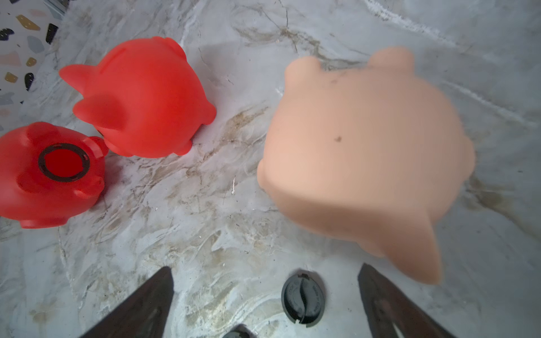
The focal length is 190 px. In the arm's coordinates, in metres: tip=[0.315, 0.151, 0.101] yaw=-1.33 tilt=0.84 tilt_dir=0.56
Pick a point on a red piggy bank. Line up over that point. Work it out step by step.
Red piggy bank: pixel (145, 104)
Where the gripper would land: (298, 258)
Error right in the image ≈ -0.118 m
Error up in the image ≈ 0.121 m
Image right, in the arm's axes = (cos(yaw), sin(yaw)) = (cos(-1.33), sin(-1.33)) = (0.238, -0.971)
Image up, in the arm's axes = (-sin(yaw), cos(yaw)) = (0.971, 0.238)
Move = error right × image right + error up × image up = -0.118 × (0.238, -0.971) + 0.121 × (0.971, 0.238) = (0.089, 0.143) m
Target = tip + move = (0.315, 0.151) + (0.089, 0.143) = (0.404, 0.294) m
Length of the move = √(0.089² + 0.143²) = 0.168 m
Lined up already (within 0.02 m)? 0.168 ≥ 0.02, so no
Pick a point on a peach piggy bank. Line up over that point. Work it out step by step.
Peach piggy bank: pixel (367, 163)
Where the gripper would land: (298, 258)
Error right in the image ≈ 0.051 m
Error up in the image ≈ 0.047 m
Image right, in the arm's axes = (cos(yaw), sin(yaw)) = (cos(-1.33), sin(-1.33)) = (0.238, -0.971)
Image up, in the arm's axes = (-sin(yaw), cos(yaw)) = (0.971, 0.238)
Move = error right × image right + error up × image up = 0.051 × (0.238, -0.971) + 0.047 × (0.971, 0.238) = (0.058, -0.038) m
Target = tip + move = (0.315, 0.151) + (0.058, -0.038) = (0.373, 0.113) m
Length of the move = √(0.058² + (-0.038)²) = 0.069 m
Lined up already (within 0.02 m)? 0.069 ≥ 0.02, so no
